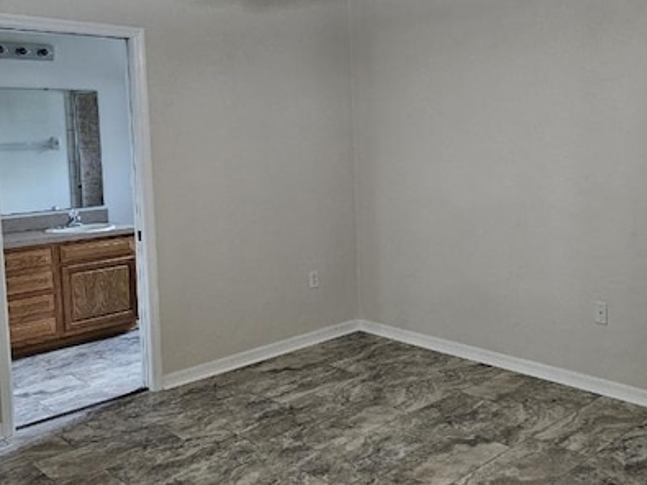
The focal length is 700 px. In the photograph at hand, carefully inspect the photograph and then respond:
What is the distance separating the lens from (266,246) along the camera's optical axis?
467 centimetres

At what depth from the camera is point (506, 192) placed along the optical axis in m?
4.18

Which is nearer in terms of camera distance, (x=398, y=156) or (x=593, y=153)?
(x=593, y=153)

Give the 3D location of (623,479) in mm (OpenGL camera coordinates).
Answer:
(1257, -988, -2962)

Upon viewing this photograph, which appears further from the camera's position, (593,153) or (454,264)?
(454,264)

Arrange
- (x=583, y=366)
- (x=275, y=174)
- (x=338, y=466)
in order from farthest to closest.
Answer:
(x=275, y=174), (x=583, y=366), (x=338, y=466)

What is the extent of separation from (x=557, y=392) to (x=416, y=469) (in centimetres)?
120

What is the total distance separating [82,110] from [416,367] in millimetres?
3384

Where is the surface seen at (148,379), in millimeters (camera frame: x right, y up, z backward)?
(-1028, -799, -4296)

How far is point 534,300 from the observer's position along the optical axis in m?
4.15

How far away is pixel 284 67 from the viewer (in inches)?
182

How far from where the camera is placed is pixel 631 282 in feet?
12.0

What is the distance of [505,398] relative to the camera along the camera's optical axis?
3873mm

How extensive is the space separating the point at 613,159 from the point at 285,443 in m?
2.22

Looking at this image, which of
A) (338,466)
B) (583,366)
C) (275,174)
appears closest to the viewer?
(338,466)

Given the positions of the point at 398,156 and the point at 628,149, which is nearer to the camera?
the point at 628,149

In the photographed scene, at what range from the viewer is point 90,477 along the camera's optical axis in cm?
325

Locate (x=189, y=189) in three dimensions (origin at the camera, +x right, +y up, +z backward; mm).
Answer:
(-804, 325, -4268)

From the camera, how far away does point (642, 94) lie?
11.4 ft

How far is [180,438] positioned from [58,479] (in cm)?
58

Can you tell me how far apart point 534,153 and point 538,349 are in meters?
1.17

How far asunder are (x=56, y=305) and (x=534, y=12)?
3.74m

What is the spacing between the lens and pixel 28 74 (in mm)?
5448
